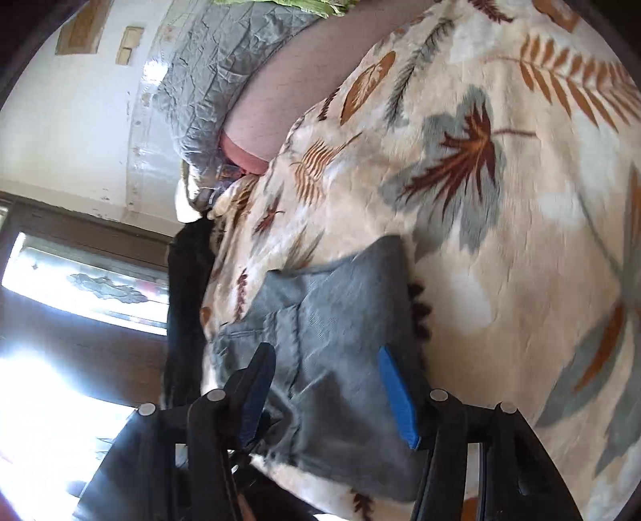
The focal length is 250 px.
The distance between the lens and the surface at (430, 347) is 0.146 metres.
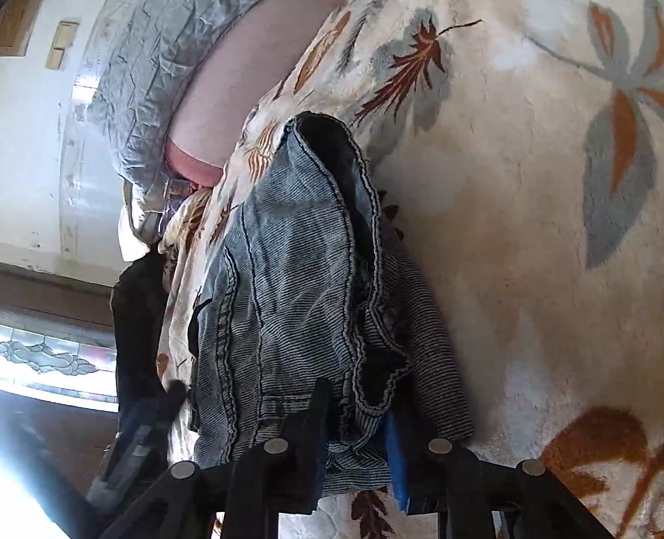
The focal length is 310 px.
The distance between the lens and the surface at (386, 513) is 0.115 metres.
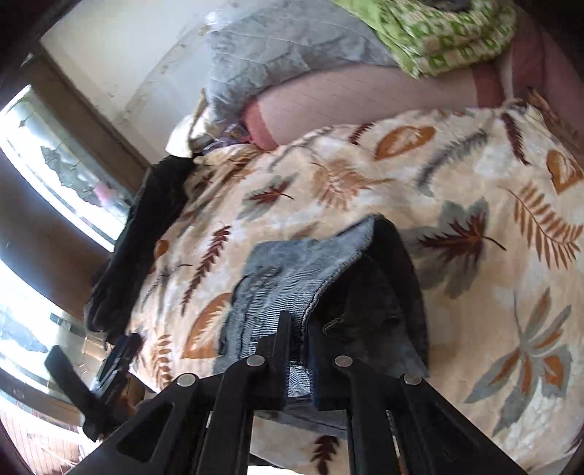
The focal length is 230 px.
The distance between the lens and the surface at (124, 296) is 0.531 metres.
